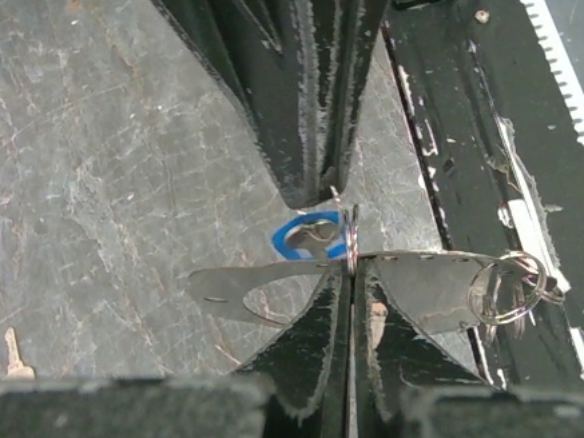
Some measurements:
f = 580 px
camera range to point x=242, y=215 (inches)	17
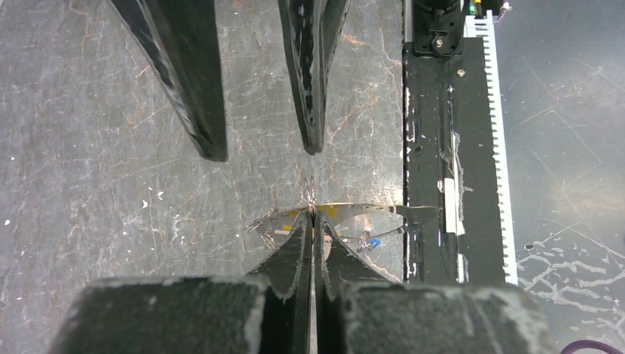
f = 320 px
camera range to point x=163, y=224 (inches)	17
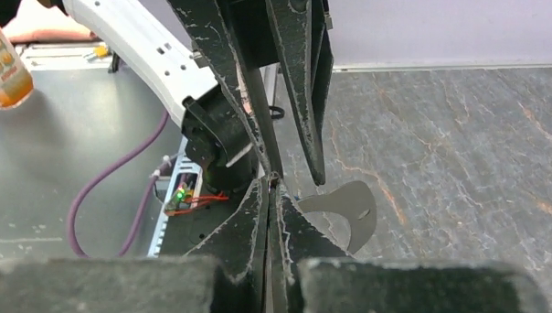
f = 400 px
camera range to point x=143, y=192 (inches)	21
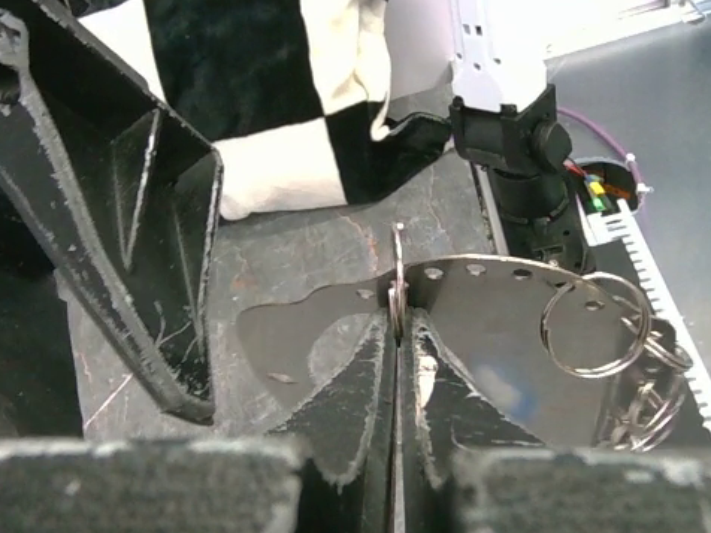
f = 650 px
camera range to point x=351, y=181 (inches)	27
